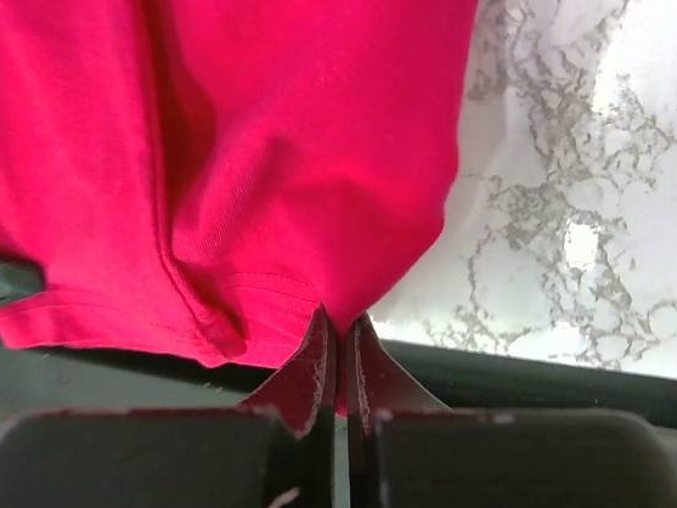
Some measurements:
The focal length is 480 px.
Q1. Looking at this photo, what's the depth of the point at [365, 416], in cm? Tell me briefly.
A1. Estimated at 7.0 cm.

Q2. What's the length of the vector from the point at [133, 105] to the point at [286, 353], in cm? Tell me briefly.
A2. Roughly 9.1 cm in a straight line.

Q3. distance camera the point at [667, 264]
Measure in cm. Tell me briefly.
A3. Approximately 12.1 cm.

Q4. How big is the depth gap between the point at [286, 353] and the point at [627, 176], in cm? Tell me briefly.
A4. That's about 4.9 cm.

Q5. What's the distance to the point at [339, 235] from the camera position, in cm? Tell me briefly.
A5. Estimated at 12.8 cm.

